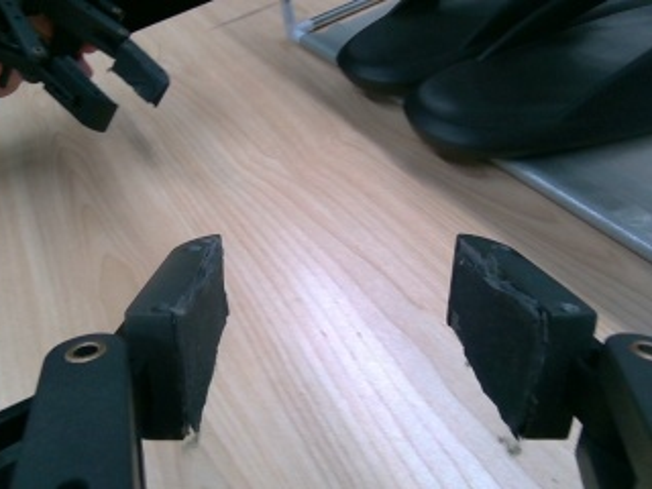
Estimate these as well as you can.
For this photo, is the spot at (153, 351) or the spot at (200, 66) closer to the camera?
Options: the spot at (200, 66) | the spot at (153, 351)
the spot at (153, 351)
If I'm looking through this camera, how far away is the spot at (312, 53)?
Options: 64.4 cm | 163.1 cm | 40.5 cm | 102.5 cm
40.5 cm
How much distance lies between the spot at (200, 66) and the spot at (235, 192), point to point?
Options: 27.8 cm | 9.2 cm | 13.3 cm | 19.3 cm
19.3 cm
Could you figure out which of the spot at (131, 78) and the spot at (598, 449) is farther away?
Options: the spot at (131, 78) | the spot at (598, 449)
the spot at (131, 78)
